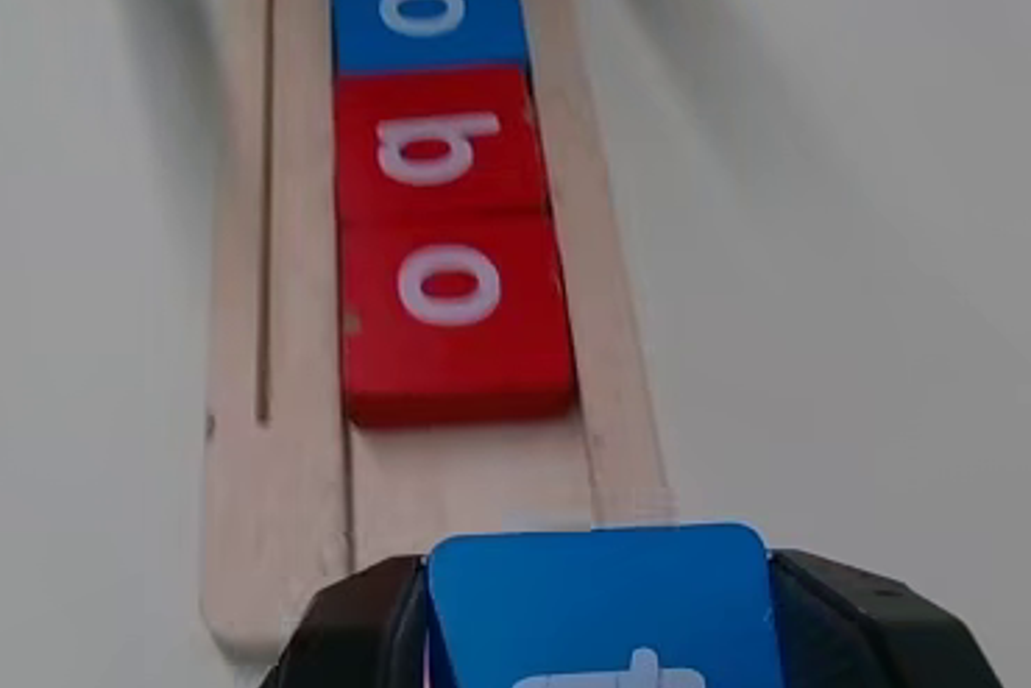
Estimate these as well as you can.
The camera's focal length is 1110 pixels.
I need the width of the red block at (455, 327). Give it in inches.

1.2 inches.

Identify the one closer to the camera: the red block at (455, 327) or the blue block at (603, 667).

The blue block.

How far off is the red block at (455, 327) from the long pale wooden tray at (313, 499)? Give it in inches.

1.2 inches.

